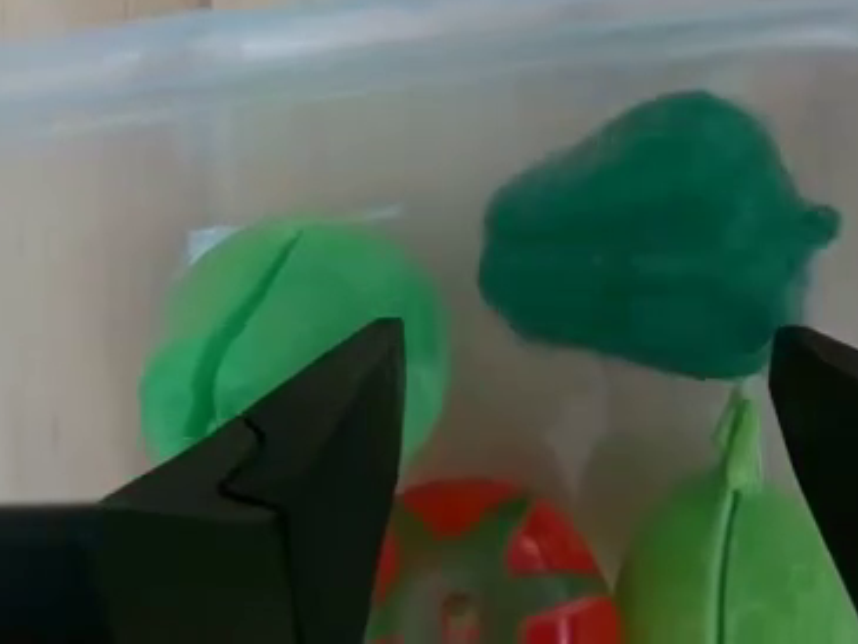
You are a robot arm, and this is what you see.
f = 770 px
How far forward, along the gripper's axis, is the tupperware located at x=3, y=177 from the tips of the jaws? 5.3 cm
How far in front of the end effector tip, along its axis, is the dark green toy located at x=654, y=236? 1.7 cm
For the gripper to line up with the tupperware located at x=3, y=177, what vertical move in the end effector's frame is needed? 1.1 cm up
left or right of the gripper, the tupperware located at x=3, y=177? left
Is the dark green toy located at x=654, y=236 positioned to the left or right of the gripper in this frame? right
